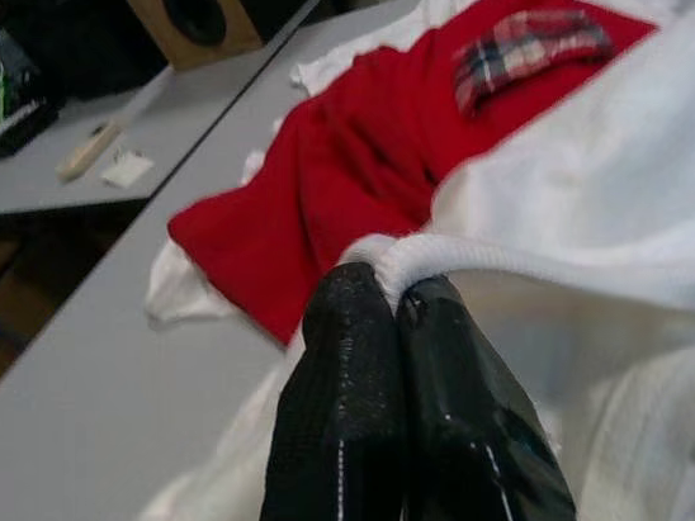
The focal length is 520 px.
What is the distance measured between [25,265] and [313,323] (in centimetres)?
119.1

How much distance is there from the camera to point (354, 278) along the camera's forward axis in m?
0.080

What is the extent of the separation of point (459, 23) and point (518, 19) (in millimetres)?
64

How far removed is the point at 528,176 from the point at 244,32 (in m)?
0.756

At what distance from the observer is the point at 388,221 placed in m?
0.298

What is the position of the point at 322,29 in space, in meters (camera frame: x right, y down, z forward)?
(-0.038, -0.340, 0.738)

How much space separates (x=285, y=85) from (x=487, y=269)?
0.608 m

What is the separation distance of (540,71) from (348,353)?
269 millimetres

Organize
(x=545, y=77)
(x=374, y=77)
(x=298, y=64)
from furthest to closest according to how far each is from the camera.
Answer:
1. (x=298, y=64)
2. (x=374, y=77)
3. (x=545, y=77)

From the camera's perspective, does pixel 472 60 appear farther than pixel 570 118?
Yes

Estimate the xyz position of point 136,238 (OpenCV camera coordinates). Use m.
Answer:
(-0.226, -0.023, 0.536)

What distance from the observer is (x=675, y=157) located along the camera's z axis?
0.480 feet

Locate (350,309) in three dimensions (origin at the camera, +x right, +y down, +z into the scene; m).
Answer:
(0.000, 0.007, 0.073)

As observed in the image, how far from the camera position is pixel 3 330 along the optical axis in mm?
1026

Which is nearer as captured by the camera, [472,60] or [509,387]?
[509,387]

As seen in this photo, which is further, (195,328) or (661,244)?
(195,328)

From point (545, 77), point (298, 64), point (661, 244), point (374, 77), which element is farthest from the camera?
point (298, 64)

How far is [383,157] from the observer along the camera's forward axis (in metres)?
0.327

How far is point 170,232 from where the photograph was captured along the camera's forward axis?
41.9cm

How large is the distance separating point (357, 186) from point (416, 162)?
0.143ft

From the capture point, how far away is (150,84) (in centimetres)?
92.2

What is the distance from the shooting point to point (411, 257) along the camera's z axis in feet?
0.272

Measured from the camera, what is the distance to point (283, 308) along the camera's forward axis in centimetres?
33.8
